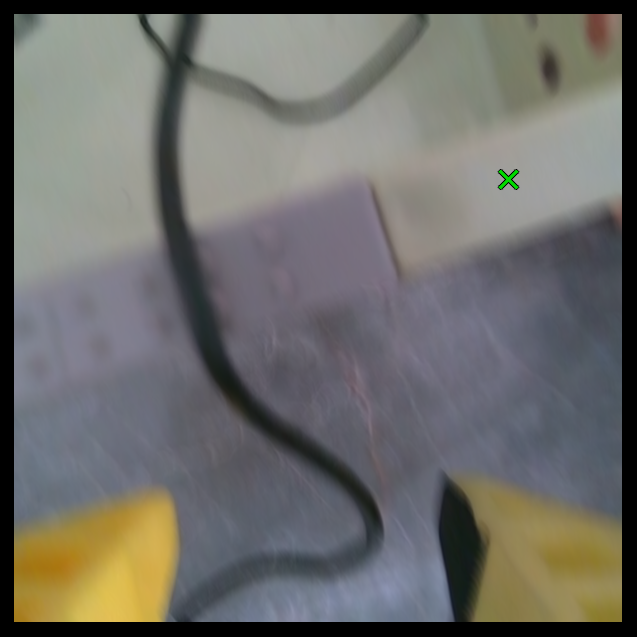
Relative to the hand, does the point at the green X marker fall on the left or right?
right
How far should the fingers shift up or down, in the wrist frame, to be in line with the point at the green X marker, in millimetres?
63 mm up
